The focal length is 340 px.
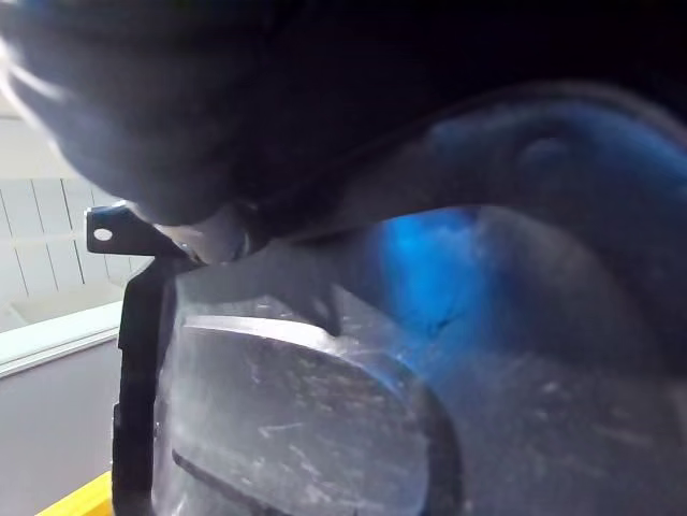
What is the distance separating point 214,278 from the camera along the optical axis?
0.349ft

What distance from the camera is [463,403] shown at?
2.55 inches

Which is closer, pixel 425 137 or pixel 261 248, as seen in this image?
pixel 425 137

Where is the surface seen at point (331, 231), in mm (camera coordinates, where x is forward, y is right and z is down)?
(83, 1, -10)

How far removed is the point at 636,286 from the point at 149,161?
88mm

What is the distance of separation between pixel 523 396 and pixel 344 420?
0.036 m

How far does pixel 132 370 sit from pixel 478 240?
0.428 ft

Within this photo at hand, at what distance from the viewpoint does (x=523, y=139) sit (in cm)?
6.3

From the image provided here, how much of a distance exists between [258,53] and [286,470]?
95mm

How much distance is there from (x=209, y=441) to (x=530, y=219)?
10.3 centimetres

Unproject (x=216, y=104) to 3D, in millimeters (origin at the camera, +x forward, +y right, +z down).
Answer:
(62, -20, -31)

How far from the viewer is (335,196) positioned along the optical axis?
8.5cm

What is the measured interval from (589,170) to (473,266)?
0.079 feet

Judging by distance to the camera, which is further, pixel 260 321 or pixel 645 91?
pixel 260 321

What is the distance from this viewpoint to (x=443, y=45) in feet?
0.214

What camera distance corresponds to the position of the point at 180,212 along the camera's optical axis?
0.077m

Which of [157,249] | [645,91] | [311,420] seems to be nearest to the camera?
[645,91]

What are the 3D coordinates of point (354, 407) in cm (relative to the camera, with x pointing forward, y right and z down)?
(7.4, 0.6, 2.9)

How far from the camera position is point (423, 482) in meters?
0.066

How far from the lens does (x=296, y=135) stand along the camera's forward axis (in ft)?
0.290

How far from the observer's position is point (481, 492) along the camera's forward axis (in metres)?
0.063

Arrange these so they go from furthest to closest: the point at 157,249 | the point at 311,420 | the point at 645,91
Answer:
1. the point at 157,249
2. the point at 311,420
3. the point at 645,91

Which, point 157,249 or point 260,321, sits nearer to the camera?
point 260,321
